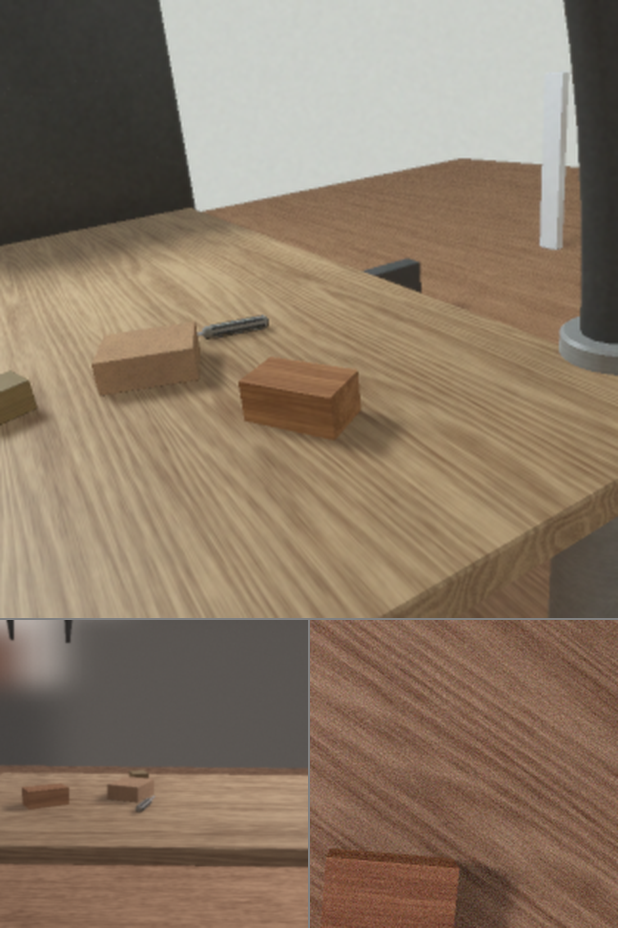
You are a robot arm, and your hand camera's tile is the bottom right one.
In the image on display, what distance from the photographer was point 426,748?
474 millimetres

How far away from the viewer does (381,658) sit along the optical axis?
0.467 m

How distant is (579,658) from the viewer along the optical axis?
0.482 m

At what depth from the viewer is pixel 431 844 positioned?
1.566 feet
